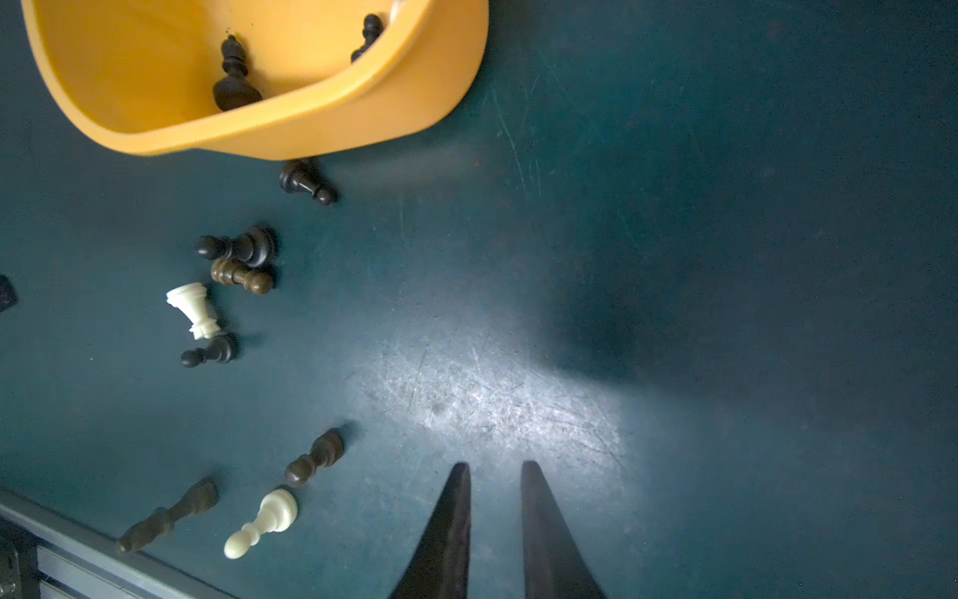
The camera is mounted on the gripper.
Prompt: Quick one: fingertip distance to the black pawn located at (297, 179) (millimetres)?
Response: approx 155 mm

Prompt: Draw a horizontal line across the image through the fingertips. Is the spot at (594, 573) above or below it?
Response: Below.

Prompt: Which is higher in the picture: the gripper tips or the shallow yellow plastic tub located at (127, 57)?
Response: The shallow yellow plastic tub located at (127, 57).

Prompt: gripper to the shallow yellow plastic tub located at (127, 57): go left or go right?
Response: Left.

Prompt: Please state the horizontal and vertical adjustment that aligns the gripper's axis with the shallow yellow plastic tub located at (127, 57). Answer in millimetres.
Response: 148 mm left; 108 mm up.

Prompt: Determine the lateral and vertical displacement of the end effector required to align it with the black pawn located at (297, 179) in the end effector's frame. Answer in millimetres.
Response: 93 mm left; 61 mm up.

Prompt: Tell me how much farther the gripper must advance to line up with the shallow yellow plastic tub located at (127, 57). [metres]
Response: 0.101 m forward.

